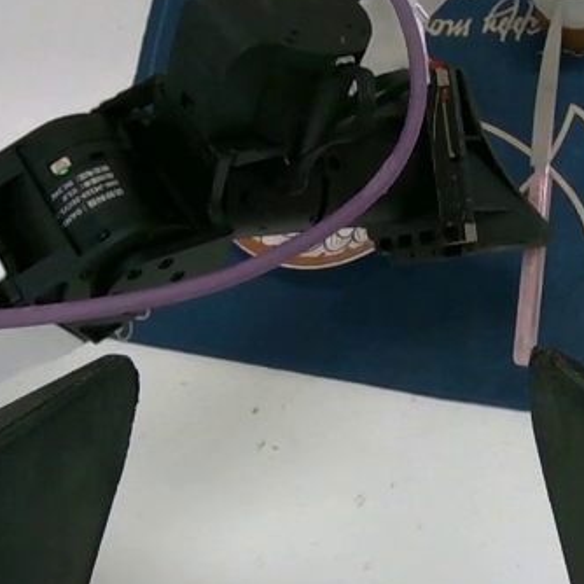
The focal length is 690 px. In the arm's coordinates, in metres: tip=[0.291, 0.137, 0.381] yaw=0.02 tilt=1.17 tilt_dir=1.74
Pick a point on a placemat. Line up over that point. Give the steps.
Placemat: at (348, 315)
Spot straight below the gripper: (524, 432)
Error right in the picture ≈ -0.124 m
Error up in the picture ≈ 0.091 m
Picture right, in the arm's axes = (cos(yaw), sin(yaw)) = (cos(0.02), sin(0.02)) = (1.000, 0.020)
Picture up, in the arm's axes = (-sin(yaw), cos(yaw)) = (-0.020, 1.000)
Move = error right · picture right + error up · picture up = -0.124 · (1.000, 0.020) + 0.091 · (-0.020, 1.000) = (-0.126, 0.089) m
Goal = tip + move = (0.291, 0.137) + (-0.126, 0.089) = (0.165, 0.226) m
Length of the move = √((-0.126)² + 0.089²) = 0.154 m
Already lined up (within 0.02 m)? 0.154 ≥ 0.02, so no
